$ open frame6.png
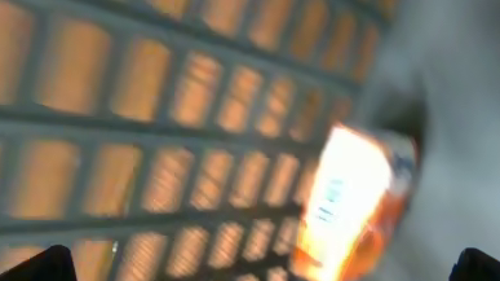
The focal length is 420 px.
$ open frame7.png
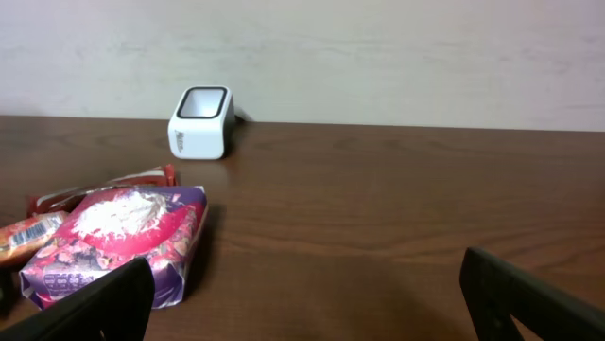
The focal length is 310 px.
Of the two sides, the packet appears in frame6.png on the right.
